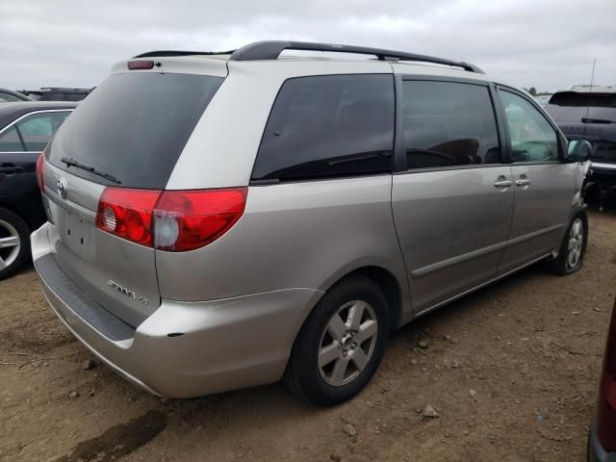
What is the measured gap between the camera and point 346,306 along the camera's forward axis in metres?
2.49

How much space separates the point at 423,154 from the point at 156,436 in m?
1.97

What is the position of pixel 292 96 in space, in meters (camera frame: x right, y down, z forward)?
(-0.07, -0.59, 2.23)

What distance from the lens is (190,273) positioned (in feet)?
6.26

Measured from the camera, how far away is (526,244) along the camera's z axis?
3793mm

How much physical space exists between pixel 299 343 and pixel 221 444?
0.60 metres

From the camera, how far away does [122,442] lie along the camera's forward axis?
2.34 m

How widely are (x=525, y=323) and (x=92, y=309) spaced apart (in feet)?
9.22

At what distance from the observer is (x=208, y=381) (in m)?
2.08

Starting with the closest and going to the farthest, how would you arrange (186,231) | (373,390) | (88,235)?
(186,231)
(88,235)
(373,390)

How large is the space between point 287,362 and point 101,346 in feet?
2.65

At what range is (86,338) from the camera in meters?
2.30

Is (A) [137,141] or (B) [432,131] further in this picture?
(B) [432,131]

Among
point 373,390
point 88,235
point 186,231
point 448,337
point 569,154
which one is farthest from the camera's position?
point 569,154

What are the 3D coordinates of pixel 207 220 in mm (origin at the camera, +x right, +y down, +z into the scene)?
(-379, -38, 1911)

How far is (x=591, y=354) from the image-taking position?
3.14 m

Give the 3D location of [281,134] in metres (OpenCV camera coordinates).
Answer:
(-0.11, -0.41, 2.16)

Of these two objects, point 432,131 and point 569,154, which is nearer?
point 432,131

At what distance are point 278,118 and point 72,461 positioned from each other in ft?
5.70

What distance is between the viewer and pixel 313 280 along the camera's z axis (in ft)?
7.25

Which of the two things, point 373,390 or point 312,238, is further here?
point 373,390

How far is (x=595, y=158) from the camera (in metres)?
6.64

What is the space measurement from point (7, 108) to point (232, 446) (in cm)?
370
